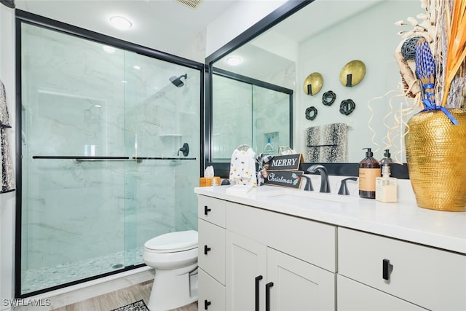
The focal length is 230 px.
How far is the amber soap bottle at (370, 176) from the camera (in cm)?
99.7
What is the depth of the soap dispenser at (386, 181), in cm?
92.0
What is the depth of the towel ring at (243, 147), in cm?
189.8
